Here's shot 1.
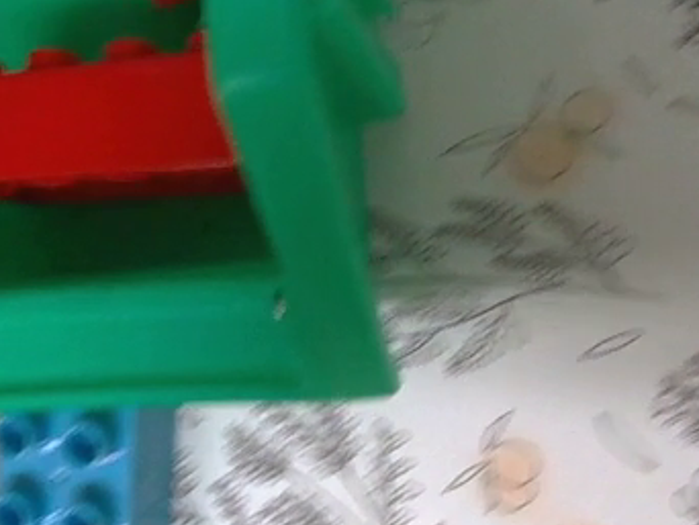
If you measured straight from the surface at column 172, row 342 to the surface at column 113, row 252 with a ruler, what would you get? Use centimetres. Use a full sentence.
The vector from the surface at column 172, row 342 to the surface at column 113, row 252 has a length of 5.4 cm.
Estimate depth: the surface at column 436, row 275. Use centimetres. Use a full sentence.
The depth of the surface at column 436, row 275 is 15.8 cm.
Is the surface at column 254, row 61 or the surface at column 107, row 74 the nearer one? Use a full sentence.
When the surface at column 254, row 61 and the surface at column 107, row 74 are compared by distance to the camera, the closer is the surface at column 254, row 61.
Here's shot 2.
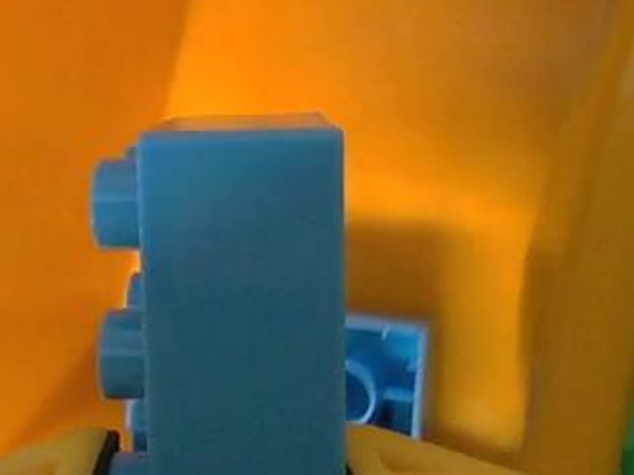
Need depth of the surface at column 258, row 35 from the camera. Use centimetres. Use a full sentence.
The distance from the camera to the surface at column 258, row 35 comes out to 18.9 cm.
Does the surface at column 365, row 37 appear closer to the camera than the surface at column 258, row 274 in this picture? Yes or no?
no
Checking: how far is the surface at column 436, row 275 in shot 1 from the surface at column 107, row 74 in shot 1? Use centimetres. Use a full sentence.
The direct distance between the surface at column 436, row 275 in shot 1 and the surface at column 107, row 74 in shot 1 works out to 7.0 cm.
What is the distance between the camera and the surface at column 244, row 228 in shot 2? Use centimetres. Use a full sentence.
Along the camera's viewing axis, the surface at column 244, row 228 in shot 2 is 6.9 cm out.
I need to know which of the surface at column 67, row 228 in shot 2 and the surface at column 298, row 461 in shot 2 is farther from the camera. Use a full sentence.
Of the pair the surface at column 67, row 228 in shot 2 and the surface at column 298, row 461 in shot 2, the one farther out is the surface at column 67, row 228 in shot 2.
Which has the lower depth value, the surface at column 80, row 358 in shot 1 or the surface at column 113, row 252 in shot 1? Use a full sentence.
Looking at the surface at column 80, row 358 in shot 1 and the surface at column 113, row 252 in shot 1, the camera sits closer to the surface at column 80, row 358 in shot 1.
